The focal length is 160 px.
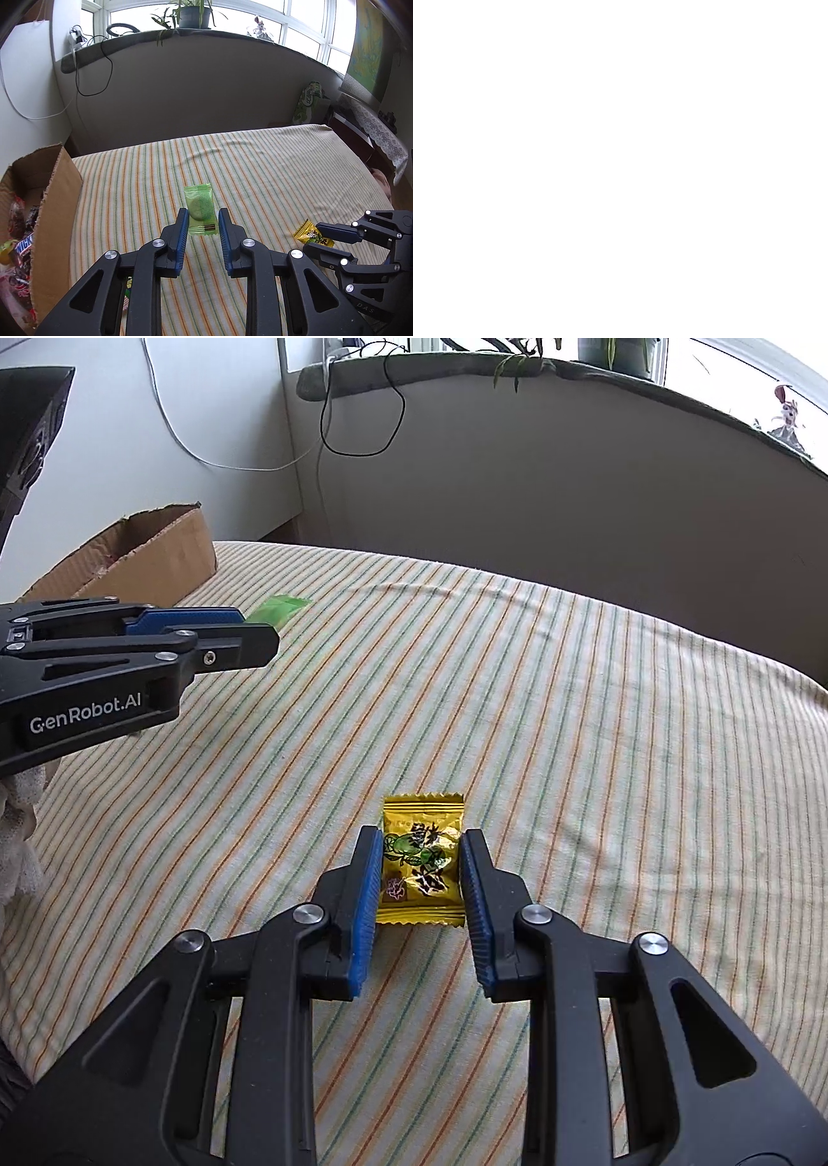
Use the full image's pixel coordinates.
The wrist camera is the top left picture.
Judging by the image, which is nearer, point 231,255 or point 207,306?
point 231,255

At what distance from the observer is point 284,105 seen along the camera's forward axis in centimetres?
68.5

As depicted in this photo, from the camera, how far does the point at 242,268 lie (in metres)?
0.064

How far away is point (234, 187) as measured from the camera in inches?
7.24

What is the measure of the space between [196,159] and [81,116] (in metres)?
0.553

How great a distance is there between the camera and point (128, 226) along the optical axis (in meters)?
0.143

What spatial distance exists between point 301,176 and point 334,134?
246mm

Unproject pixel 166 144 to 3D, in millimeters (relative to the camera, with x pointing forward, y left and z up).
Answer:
(228, 55, 40)

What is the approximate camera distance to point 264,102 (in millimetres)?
650

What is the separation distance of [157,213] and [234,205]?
0.081 meters

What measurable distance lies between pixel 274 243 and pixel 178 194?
0.115m

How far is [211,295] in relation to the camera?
10.5 cm

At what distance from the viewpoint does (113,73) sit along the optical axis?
0.397m

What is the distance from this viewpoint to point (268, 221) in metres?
0.156

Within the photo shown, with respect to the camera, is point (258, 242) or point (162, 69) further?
point (162, 69)

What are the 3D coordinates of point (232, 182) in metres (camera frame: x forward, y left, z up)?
(0.188, -0.035, -0.012)

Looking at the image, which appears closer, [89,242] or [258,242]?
[258,242]

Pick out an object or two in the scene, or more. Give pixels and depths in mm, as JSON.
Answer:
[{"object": "green packet", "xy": [200, 213], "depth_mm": 117}, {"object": "striped cloth", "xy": [258, 168], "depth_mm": 206}]
